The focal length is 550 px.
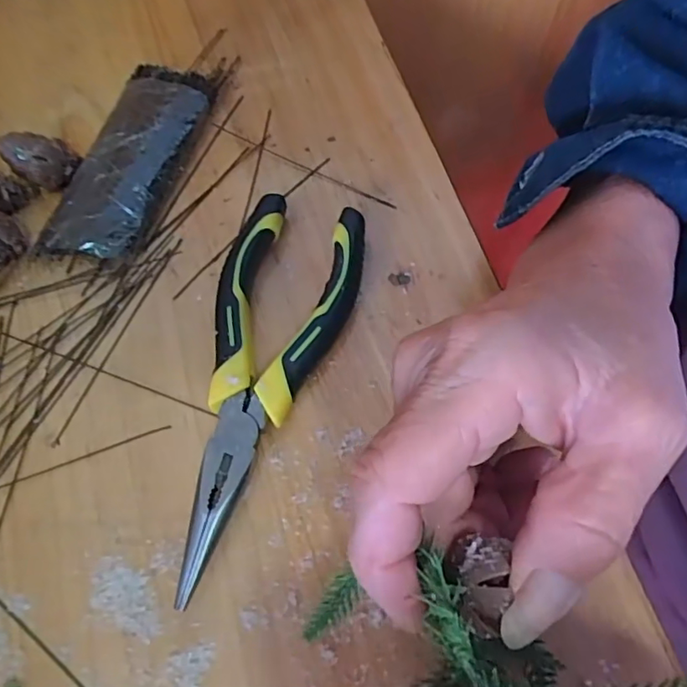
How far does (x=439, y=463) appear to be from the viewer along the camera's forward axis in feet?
0.42

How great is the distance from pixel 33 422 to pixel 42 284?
6.2 cm

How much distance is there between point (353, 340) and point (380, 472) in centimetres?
10.6

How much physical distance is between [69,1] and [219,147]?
14.5cm

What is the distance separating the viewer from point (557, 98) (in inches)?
9.95

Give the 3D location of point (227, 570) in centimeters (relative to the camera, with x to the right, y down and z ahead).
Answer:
(-4.1, 8.0, 19.3)

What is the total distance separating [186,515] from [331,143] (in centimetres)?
18.2

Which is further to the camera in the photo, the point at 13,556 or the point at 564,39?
the point at 564,39

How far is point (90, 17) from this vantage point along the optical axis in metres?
0.31

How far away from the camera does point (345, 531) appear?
0.20 meters

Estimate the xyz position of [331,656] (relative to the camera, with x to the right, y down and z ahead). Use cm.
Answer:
(-0.4, 10.5, 18.3)

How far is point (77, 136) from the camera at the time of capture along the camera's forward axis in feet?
0.89

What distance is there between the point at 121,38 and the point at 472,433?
0.30 metres

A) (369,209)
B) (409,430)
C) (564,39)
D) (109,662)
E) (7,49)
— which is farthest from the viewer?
(564,39)

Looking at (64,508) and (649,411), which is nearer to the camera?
(649,411)

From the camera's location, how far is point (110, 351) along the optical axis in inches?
8.86

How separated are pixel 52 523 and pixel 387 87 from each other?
0.815 ft

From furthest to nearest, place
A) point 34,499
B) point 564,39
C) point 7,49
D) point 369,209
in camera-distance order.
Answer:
point 564,39
point 7,49
point 369,209
point 34,499

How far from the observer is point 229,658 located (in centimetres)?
18.2

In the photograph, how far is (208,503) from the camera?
191 millimetres

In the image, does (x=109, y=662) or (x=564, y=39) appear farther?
(x=564, y=39)

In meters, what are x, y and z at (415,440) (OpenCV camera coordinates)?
(0.017, 0.023, 0.128)

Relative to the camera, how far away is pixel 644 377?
0.443 ft
